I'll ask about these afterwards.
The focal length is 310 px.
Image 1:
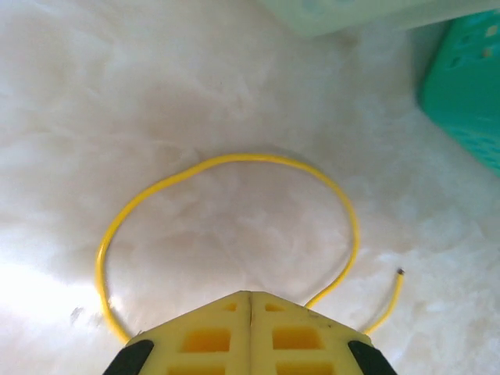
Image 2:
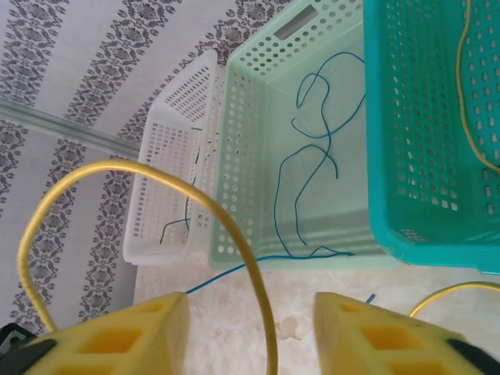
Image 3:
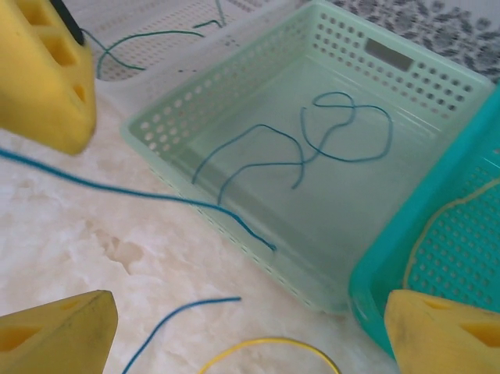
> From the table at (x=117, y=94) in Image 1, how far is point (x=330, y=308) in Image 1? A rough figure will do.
14 cm.
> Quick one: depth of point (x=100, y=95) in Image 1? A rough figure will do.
10 cm.
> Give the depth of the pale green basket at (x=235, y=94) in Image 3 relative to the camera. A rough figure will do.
40 cm.
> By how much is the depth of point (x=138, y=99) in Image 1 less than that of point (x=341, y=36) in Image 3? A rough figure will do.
32 cm.
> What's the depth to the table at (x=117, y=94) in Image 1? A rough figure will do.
10 cm.
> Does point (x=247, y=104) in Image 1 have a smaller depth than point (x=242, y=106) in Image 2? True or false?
True.
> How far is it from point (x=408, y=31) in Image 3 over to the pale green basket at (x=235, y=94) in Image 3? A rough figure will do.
27 cm.
